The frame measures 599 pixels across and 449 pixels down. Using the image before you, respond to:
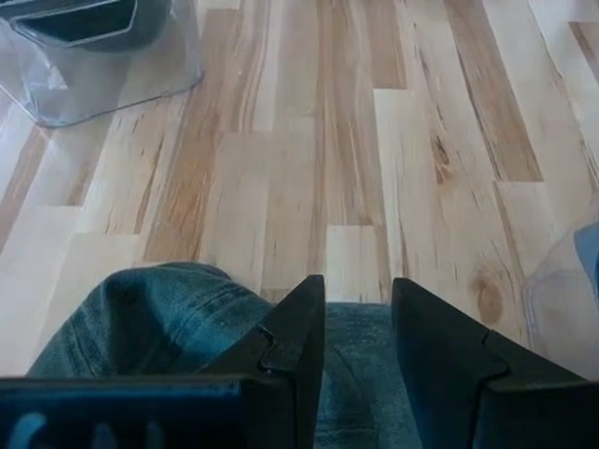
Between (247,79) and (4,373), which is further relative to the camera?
(247,79)

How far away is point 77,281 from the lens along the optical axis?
0.918ft

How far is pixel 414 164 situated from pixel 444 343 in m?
0.27

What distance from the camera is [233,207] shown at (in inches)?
12.08

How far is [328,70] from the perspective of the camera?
381 mm

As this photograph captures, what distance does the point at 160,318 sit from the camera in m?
0.22

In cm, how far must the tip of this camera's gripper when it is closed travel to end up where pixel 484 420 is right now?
5.3

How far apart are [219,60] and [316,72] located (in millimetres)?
93

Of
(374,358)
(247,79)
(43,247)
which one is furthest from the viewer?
(247,79)

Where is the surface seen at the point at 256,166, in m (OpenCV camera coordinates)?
(-0.034, -0.046, 0.326)

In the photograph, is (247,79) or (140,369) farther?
(247,79)

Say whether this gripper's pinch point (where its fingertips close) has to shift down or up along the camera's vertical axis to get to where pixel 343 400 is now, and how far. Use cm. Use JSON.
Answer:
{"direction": "down", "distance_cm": 6.4}

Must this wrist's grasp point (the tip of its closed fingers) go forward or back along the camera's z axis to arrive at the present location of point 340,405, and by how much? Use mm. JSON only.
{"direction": "forward", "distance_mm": 81}

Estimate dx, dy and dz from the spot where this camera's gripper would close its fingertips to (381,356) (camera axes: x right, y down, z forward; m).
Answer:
(0.027, 0.053, 0.111)

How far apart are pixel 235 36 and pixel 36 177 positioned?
0.22m

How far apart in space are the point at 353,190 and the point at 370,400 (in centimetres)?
16.2

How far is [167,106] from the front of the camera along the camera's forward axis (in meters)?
0.36

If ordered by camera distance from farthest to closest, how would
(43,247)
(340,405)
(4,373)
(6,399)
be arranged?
(43,247) > (4,373) > (340,405) > (6,399)

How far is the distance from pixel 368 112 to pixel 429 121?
0.05 meters

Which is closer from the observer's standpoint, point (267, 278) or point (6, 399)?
point (6, 399)

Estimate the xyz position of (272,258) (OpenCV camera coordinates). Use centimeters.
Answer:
(-1.8, 2.4, 28.5)

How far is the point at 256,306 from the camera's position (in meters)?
0.22

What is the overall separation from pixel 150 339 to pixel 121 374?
0.02 m

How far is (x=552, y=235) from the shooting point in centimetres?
28.9

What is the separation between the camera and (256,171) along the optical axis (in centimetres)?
32.3

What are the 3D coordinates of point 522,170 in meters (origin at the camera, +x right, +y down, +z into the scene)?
(0.184, -0.045, 0.319)

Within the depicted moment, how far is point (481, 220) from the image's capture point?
296mm
